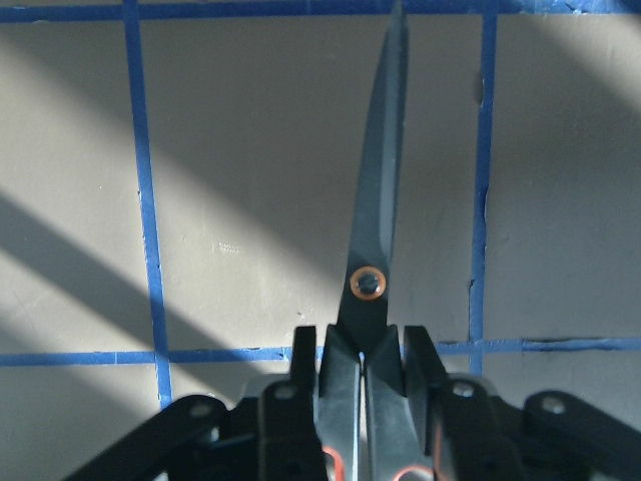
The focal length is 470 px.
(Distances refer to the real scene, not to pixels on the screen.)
### What's the straight distance from the spot at pixel 622,399 over to the spot at pixel 381,416? Roughly is fine.
0.32 m

### what depth is the spot at pixel 390,302 at
Roughly is fine.
0.34 m

### between the spot at pixel 469,290 and the spot at pixel 381,416 which is further from camera
The spot at pixel 469,290

### Camera-to-spot at pixel 449,339 range? Roughly is fine.
0.35 m

